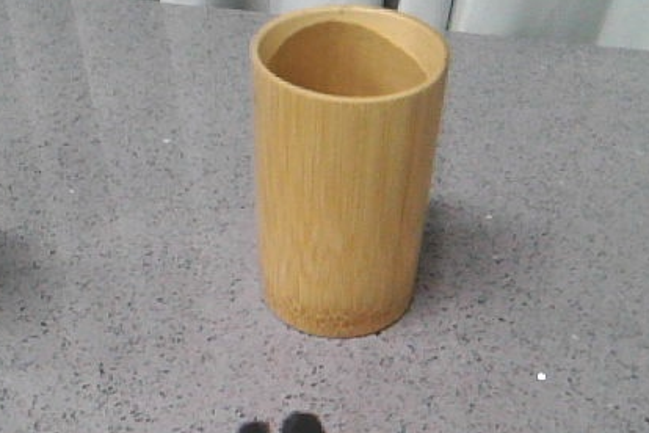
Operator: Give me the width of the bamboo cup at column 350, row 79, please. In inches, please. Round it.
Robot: Close to 3 inches.
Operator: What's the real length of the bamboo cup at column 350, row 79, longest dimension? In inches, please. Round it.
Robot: around 6 inches
